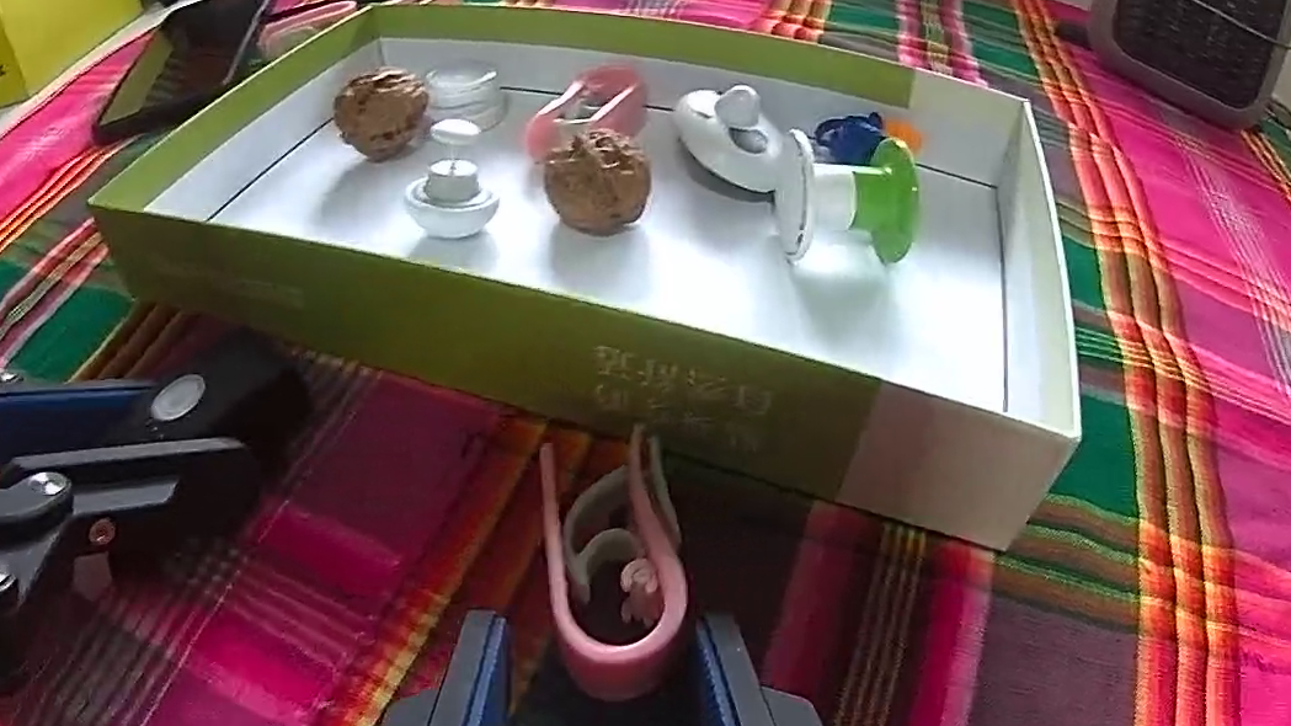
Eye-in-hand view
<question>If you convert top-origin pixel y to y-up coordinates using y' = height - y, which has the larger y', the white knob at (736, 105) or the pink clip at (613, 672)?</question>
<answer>the white knob</answer>
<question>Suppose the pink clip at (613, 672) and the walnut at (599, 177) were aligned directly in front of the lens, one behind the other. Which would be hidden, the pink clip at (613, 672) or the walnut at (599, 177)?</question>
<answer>the walnut</answer>
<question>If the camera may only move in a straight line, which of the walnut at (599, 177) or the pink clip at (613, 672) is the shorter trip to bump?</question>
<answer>the pink clip</answer>
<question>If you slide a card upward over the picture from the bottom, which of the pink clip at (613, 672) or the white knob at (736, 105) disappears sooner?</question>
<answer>the pink clip</answer>
